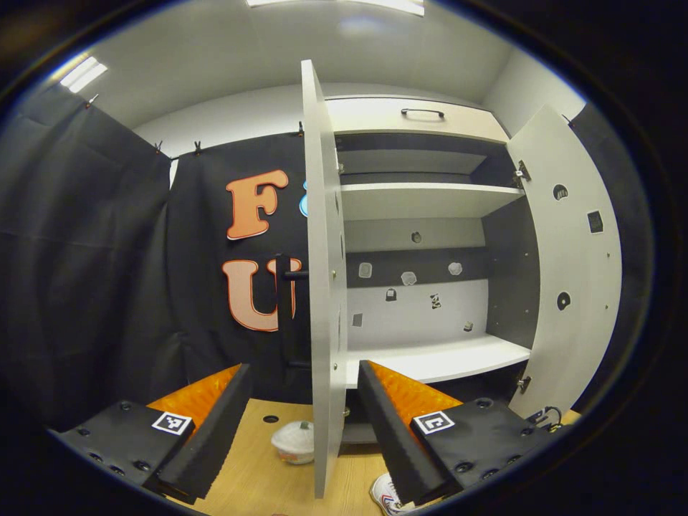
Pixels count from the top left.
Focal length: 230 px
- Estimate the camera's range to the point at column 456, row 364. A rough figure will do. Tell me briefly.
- In this image, the depth of the point at column 456, row 364 is roughly 49 centimeters.
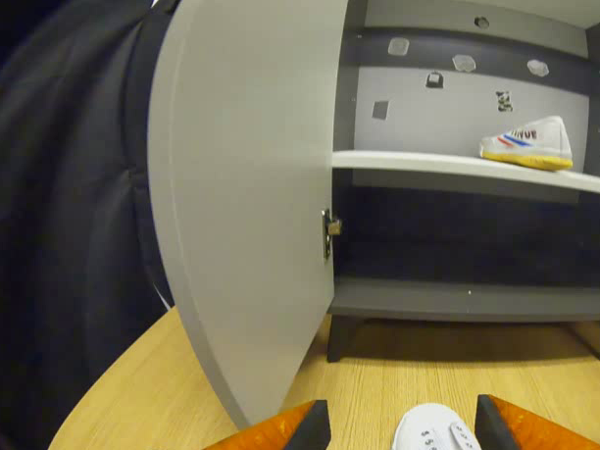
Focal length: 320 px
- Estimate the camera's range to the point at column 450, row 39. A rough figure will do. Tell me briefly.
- In this image, the depth of the point at column 450, row 39 is roughly 50 centimeters.
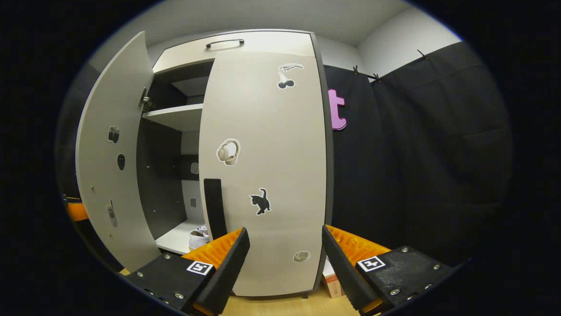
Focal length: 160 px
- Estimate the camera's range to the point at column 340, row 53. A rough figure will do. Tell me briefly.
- In this image, the depth of the point at column 340, row 53 is roughly 133 centimeters.
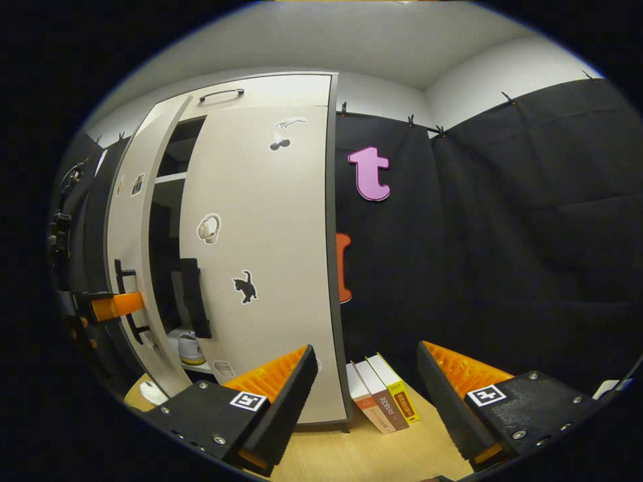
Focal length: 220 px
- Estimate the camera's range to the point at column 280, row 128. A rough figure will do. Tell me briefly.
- In this image, the depth of the point at column 280, row 128 is roughly 35 centimeters.
